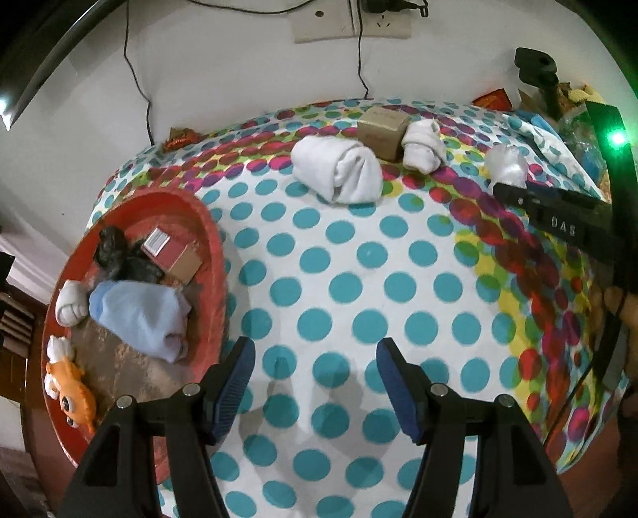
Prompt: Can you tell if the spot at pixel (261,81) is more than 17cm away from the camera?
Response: Yes

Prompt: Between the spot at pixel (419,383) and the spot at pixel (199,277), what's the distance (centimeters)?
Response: 19.2

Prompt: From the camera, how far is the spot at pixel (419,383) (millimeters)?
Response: 76

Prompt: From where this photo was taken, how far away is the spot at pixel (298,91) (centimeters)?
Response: 30.2

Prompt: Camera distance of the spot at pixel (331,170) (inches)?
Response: 7.2

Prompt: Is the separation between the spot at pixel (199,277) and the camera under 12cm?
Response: No

